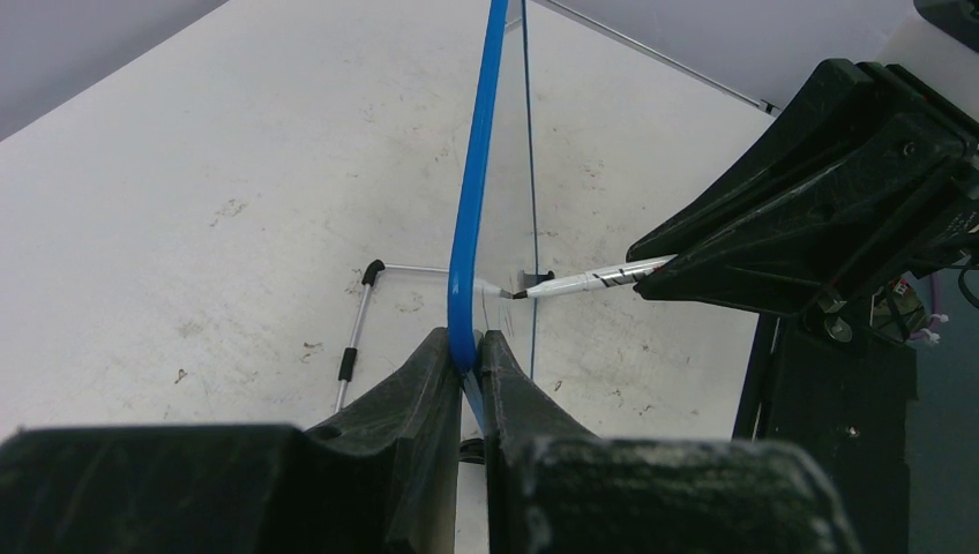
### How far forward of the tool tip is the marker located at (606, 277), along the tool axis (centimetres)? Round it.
About 7 centimetres

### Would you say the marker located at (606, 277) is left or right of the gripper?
Right

